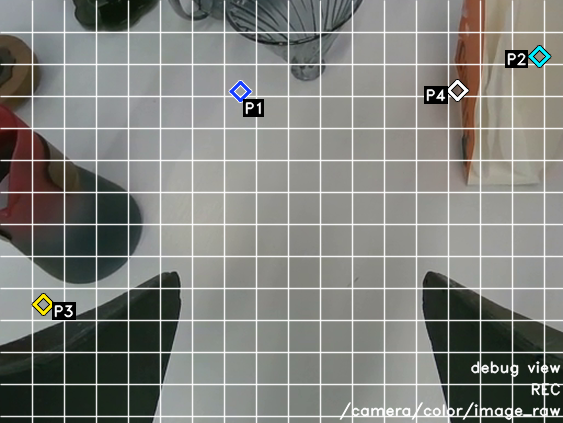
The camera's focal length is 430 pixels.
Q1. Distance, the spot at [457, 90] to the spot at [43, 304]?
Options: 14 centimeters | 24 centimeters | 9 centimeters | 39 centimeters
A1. 39 centimeters

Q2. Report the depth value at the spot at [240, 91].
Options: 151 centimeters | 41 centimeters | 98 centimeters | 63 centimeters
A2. 41 centimeters

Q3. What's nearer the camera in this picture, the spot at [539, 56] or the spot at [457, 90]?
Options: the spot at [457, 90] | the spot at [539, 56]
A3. the spot at [539, 56]

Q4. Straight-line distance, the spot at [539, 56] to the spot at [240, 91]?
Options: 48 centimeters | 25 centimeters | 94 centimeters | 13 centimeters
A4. 25 centimeters

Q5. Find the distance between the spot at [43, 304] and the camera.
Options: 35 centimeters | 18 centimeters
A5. 35 centimeters

